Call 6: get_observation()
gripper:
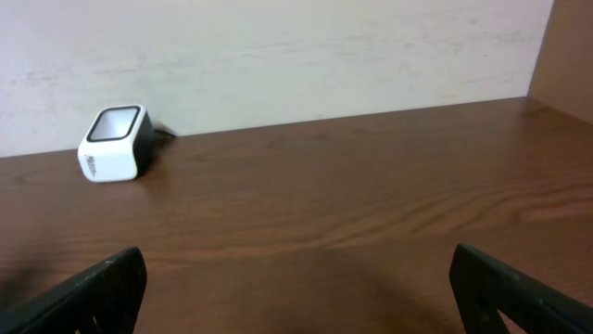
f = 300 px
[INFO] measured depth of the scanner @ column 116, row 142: 0.45 m
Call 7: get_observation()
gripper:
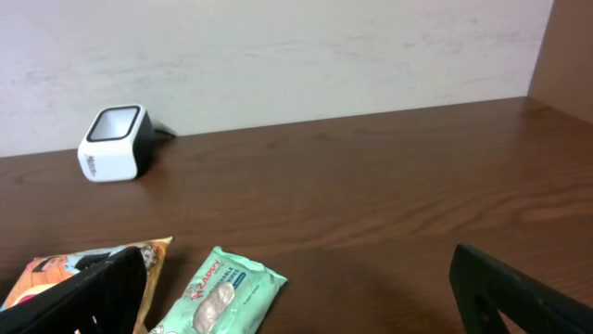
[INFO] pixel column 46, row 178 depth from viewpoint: 0.51 m
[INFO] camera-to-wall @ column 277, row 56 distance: 0.54 m
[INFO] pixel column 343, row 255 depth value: 0.31 m
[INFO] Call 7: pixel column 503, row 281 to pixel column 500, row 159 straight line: 0.44 m
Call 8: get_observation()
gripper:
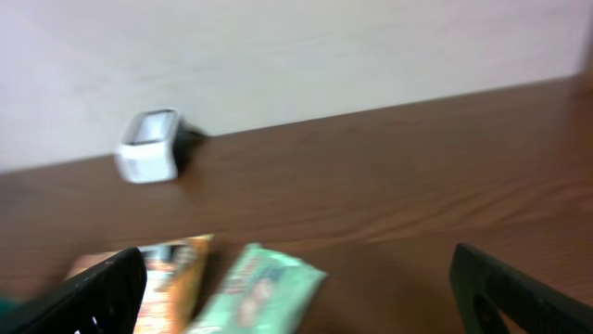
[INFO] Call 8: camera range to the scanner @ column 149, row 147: 0.47 m
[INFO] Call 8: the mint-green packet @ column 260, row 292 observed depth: 0.25 m
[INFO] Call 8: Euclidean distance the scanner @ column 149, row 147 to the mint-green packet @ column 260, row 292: 0.33 m
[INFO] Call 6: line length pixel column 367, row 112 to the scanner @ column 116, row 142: 0.45 m
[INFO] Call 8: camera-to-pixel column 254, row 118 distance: 0.60 m
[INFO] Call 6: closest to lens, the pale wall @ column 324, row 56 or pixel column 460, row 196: pixel column 460, row 196
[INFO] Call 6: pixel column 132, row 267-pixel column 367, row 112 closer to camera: pixel column 132, row 267
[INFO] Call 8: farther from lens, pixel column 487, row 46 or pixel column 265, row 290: pixel column 487, row 46
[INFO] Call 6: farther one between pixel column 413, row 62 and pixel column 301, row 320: pixel column 413, row 62
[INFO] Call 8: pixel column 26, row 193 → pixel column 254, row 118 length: 0.45 m
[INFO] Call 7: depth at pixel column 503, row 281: 0.07 m
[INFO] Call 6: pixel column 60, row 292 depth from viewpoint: 0.07 m
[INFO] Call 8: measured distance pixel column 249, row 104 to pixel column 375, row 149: 0.26 m
